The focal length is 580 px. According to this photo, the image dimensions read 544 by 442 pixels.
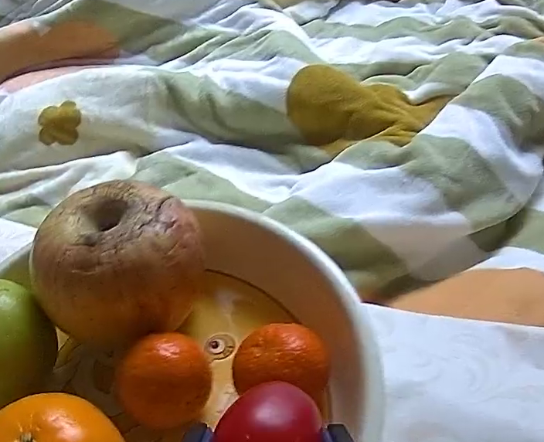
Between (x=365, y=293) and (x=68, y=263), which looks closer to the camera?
(x=68, y=263)

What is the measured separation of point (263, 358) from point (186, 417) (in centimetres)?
3.7

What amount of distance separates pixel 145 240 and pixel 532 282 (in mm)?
335

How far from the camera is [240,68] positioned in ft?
2.263

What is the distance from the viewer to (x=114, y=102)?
2.255 ft

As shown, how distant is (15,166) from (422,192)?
0.503 metres

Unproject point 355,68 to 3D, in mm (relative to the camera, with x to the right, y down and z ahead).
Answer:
(107, -200, 728)

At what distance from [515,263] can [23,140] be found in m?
0.590

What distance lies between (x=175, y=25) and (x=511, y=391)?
0.742 meters

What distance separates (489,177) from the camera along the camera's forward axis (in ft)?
1.631

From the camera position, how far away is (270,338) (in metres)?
0.200

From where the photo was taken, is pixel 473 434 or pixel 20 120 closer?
pixel 473 434

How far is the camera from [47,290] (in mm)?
208

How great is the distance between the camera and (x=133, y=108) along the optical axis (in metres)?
0.680

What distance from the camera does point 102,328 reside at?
206mm

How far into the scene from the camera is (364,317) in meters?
0.201

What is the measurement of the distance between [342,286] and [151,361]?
0.246ft

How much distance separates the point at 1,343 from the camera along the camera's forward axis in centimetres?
20.3

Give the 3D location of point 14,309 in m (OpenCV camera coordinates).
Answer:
(-0.102, 0.033, 0.210)

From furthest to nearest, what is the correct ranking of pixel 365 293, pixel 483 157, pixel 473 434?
pixel 483 157 → pixel 365 293 → pixel 473 434

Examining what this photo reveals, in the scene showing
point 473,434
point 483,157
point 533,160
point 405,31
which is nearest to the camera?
point 473,434

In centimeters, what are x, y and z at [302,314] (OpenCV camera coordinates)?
(1.2, 3.7, 23.0)

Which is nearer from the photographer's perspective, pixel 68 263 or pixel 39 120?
pixel 68 263
